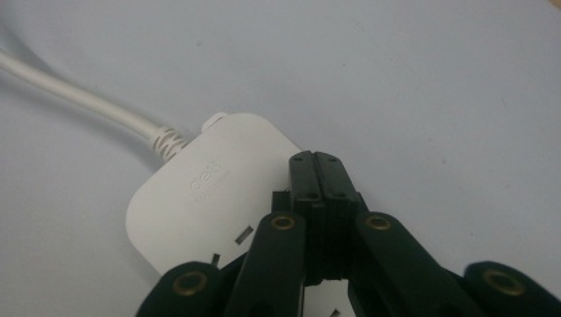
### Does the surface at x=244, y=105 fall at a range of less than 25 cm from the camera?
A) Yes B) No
A

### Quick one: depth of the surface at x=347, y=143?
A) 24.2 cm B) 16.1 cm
B

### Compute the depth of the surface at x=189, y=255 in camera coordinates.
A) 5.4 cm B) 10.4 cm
B

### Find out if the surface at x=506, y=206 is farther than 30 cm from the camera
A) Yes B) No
B

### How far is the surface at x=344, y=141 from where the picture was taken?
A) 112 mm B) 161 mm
B

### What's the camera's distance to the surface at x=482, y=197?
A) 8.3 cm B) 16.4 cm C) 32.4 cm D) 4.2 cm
B

